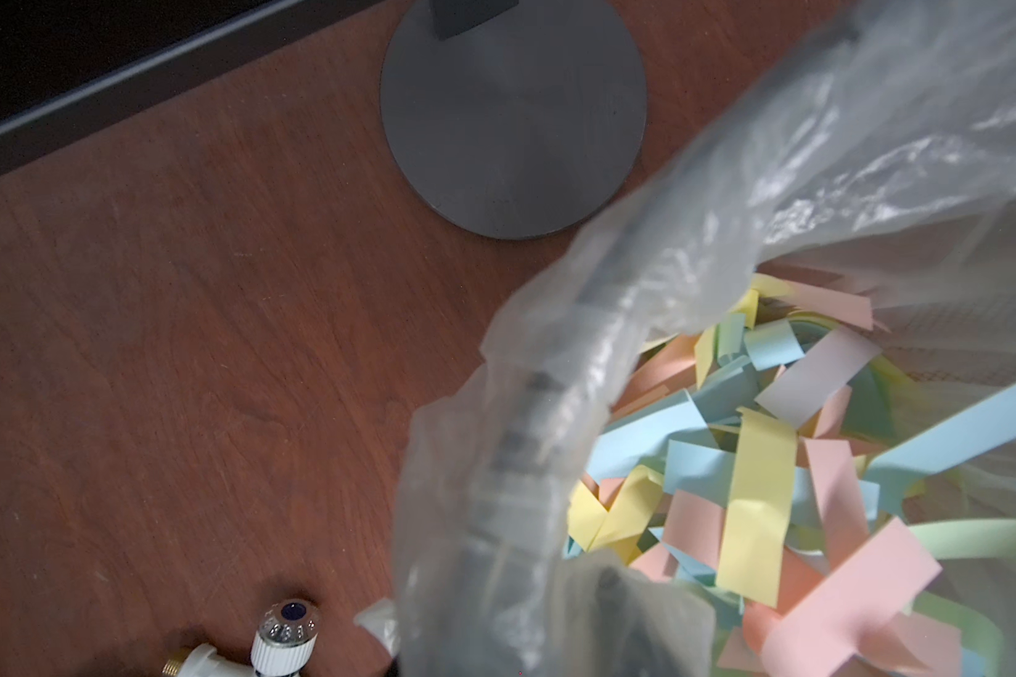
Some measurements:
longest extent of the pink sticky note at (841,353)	5.0 centimeters
